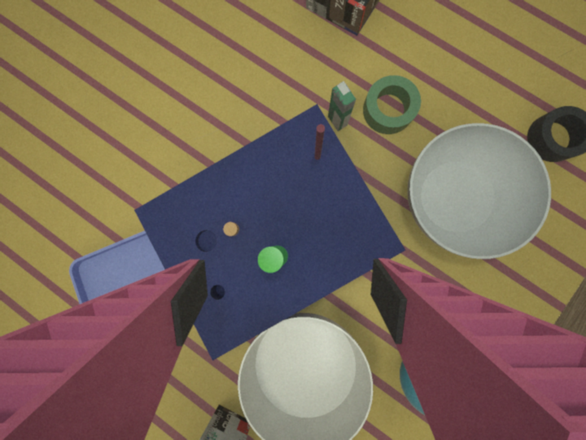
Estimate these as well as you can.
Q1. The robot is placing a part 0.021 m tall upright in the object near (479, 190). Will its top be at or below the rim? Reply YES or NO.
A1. YES.

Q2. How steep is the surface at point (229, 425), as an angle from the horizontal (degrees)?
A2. Around 90°.

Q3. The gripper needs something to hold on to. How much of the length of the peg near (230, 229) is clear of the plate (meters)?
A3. Around 0.007 m.

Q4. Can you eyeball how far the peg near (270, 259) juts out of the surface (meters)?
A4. Around 0.041 m.

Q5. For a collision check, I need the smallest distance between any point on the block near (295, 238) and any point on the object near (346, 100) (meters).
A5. Around 0.024 m.

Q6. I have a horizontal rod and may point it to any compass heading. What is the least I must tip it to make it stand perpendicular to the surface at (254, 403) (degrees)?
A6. Around 9°.

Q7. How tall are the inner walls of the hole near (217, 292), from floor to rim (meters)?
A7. Around 0.014 m.

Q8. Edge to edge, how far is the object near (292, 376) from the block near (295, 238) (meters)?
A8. Around 0.005 m.

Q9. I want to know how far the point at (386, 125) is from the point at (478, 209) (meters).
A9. Around 0.123 m.

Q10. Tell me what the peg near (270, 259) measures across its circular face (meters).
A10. Around 0.016 m.

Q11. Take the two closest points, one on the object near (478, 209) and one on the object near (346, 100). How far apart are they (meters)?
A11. Around 0.072 m.

